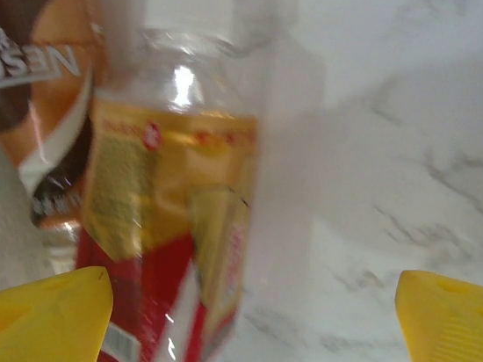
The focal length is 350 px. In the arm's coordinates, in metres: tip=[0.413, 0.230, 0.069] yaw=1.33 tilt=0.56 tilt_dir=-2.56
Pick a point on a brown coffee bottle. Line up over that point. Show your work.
Brown coffee bottle: at (32, 98)
Spot straight below the gripper: (308, 235)
Offset right in the picture ~ -0.095 m
Offset up in the picture ~ 0.055 m
Picture right, in the arm's axes = (cos(yaw), sin(yaw)) = (cos(1.33), sin(1.33)) = (0.238, 0.971)
Picture up, in the arm's axes = (-sin(yaw), cos(yaw)) = (-0.971, 0.238)
Move = offset right * picture right + offset up * picture up = -0.095 * (0.238, 0.971) + 0.055 * (-0.971, 0.238) = (-0.076, -0.079) m
New position = tip + move = (0.413, 0.230) + (-0.076, -0.079) = (0.337, 0.151) m
Length of the move = sqrt((-0.076)**2 + (-0.079)**2) = 0.110 m
Lined up to begin with (within 0.02 m)? 0.110 >= 0.02, so no
